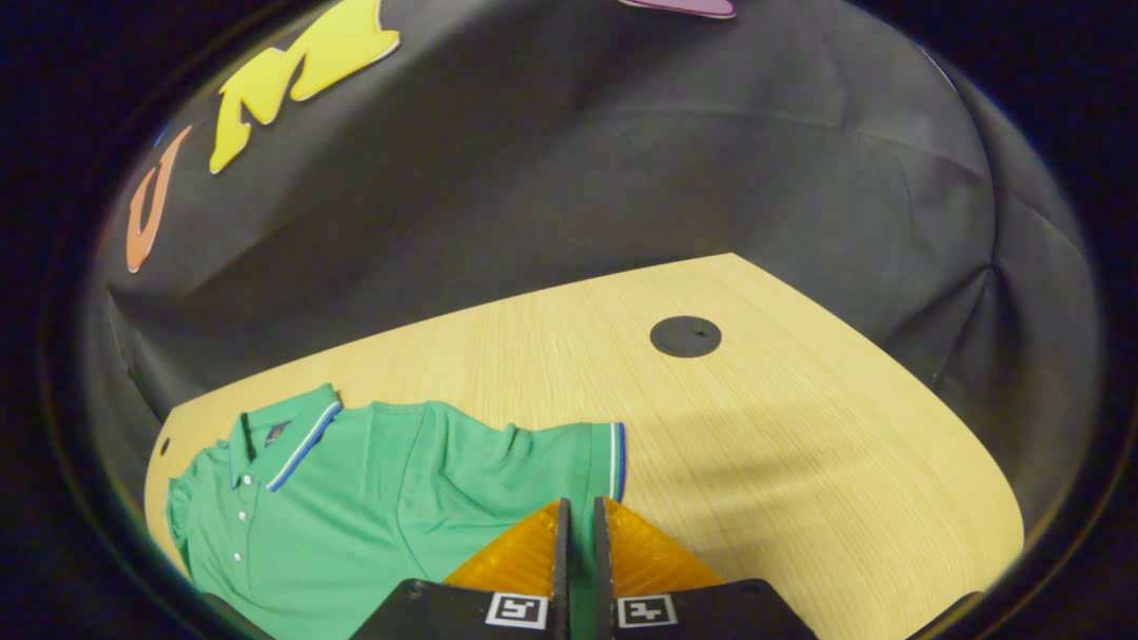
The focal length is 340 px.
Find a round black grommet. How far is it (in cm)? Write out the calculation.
Position in the image: (685, 335)
Edges: (650, 336), (721, 336)
Span in pixels = 721 - 650 = 71 px
Physical span: about 6.1 cm
Depth = focal length * physical span / span in pixels = 340 * 6.1 / 71 = 29.2 cm
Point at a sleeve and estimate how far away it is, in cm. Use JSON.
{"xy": [584, 460], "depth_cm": 18.0}
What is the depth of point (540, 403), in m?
0.24
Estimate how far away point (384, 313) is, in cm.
36.8
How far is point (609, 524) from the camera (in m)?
0.12
